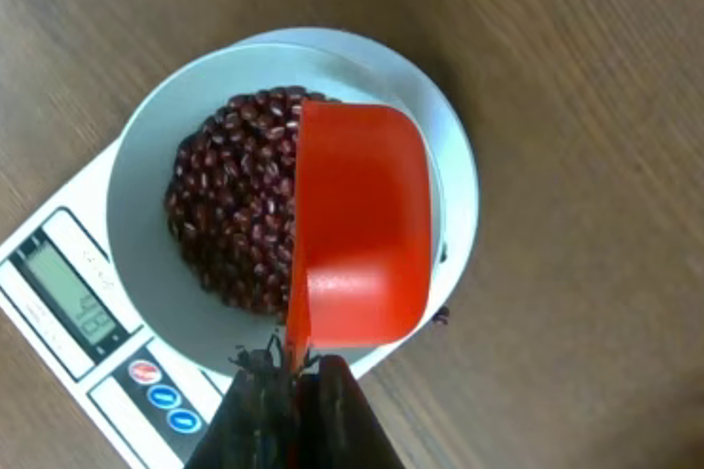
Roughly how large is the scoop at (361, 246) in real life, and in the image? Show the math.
True size ≈ 4.9 cm
Endpoints: (356, 346), (370, 105)
Apparent size = √((370 - 356)² + (346 - 105)²) = 241 px
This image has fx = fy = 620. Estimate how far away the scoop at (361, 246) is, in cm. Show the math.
Depth = focal length · true size / apparent size = 620 · 4.9 / 241 = 12.6 cm
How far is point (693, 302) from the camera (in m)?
0.286
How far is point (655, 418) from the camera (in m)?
0.287
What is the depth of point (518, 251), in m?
0.291
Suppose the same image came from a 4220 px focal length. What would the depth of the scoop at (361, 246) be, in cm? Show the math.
Depth = focal length · true size / apparent size = 4220 · 4.9 / 241 = 85.8 cm
